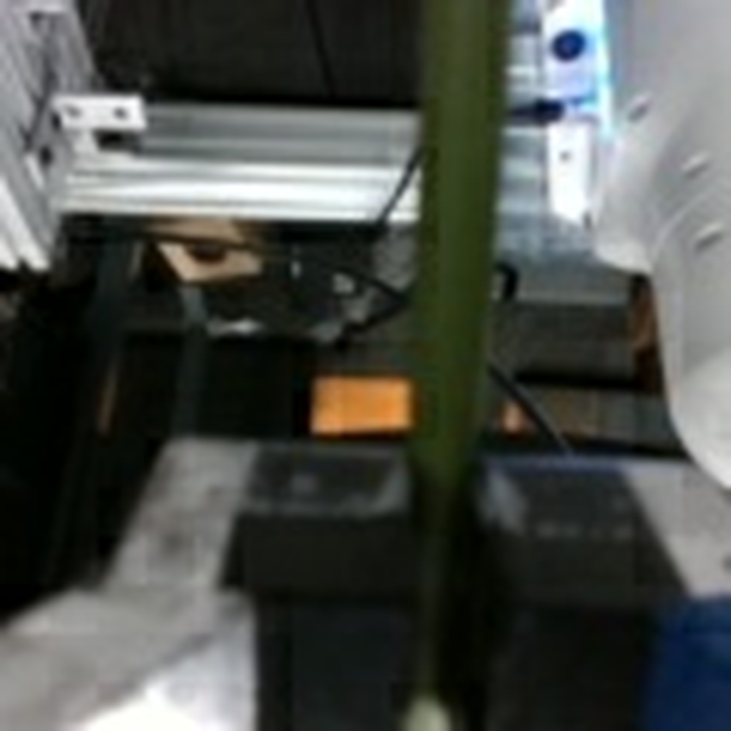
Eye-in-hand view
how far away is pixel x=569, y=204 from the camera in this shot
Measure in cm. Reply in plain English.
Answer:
I'd say 55 centimetres.
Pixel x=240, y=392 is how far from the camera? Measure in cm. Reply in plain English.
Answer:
Maybe 202 centimetres.
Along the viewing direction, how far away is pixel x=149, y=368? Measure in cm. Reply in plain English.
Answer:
Approximately 192 centimetres.
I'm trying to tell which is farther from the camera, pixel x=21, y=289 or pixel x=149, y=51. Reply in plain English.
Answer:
That's pixel x=21, y=289.
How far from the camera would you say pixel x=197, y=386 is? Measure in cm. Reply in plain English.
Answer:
Estimated at 176 centimetres.
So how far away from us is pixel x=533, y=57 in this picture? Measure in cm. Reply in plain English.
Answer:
It's 45 centimetres away.
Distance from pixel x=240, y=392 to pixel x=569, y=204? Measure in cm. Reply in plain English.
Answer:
It comes to 154 centimetres.
